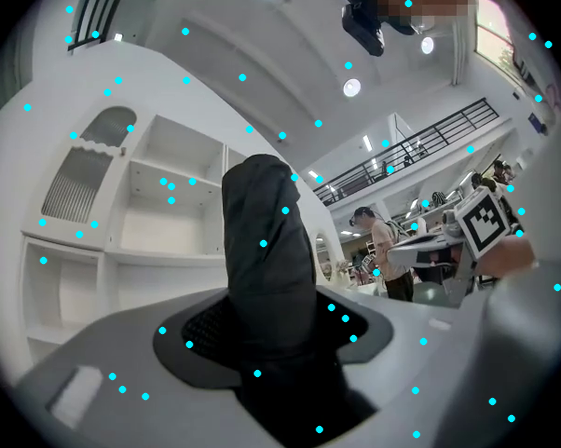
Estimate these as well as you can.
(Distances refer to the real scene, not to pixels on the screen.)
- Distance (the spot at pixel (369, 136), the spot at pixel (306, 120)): 2.4 m
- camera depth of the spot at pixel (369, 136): 4.2 m
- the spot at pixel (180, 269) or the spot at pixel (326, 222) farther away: the spot at pixel (326, 222)
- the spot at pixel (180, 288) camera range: 0.5 m
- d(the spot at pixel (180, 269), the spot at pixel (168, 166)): 0.6 m
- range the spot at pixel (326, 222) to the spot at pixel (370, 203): 2.4 m
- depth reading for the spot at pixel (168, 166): 0.6 m
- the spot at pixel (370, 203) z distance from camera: 3.7 m
